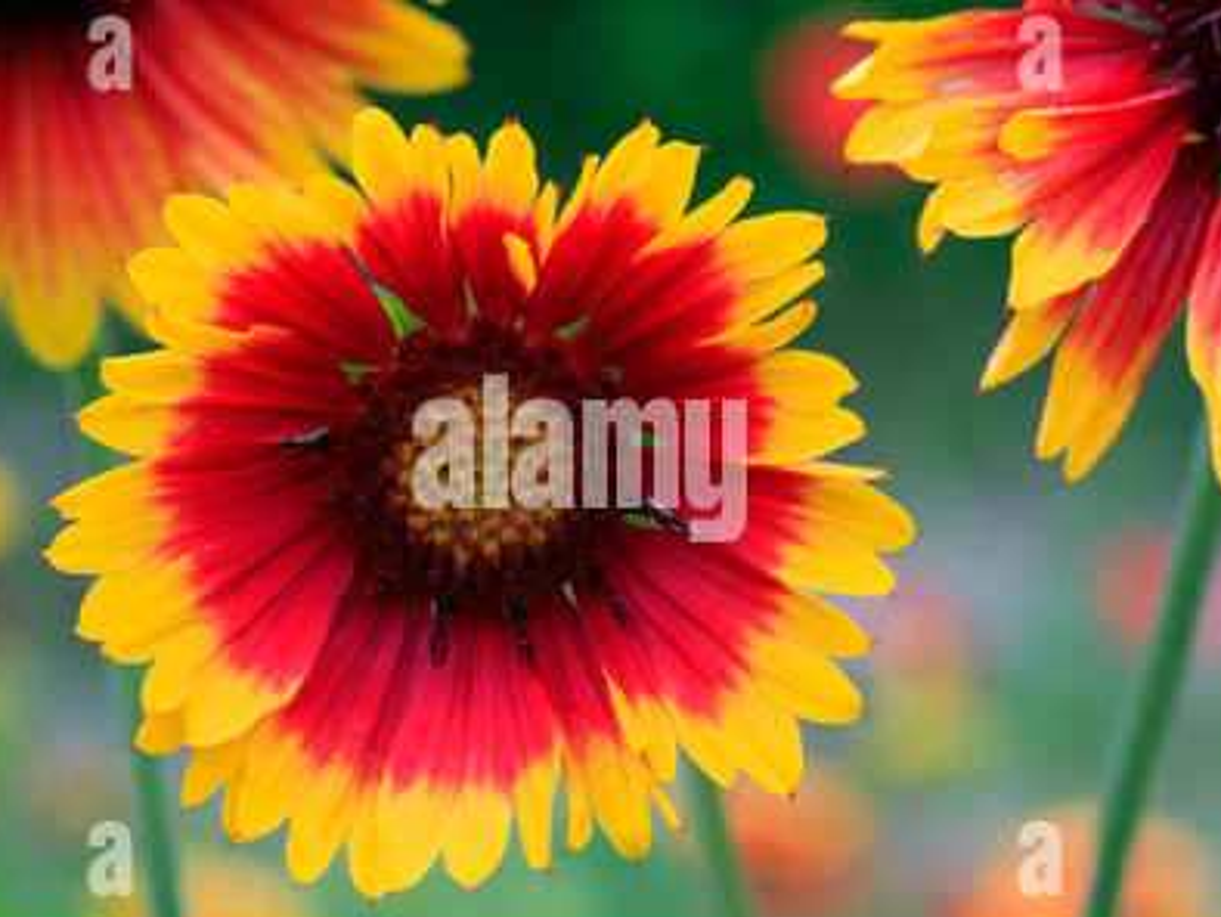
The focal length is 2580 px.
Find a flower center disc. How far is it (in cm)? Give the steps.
Position in the image: (484, 522)
Edges: (441, 339), (509, 618)
Size in the image = sqrt((509 - 441)**2 + (618 - 339)**2) = 287 px
Physical size ~ 2.6 cm
Distance = focal length * physical size / size in the image = 2580 * 2.6 / 287 = 23.4 cm
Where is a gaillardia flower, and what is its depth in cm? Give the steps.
Position in the image: (454, 599)
Edges: (57, 562), (856, 438)
Size in the image = sqrt((856 - 57)**2 + (562 - 438)**2) = 809 px
Physical size ~ 6.9 cm
Distance = focal length * physical size / size in the image = 2580 * 6.9 / 809 = 22.0 cm
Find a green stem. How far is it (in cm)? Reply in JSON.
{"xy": [128, 720], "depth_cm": 23.4}
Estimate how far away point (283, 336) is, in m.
0.219
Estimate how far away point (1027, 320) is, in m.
0.224
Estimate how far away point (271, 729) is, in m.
0.218
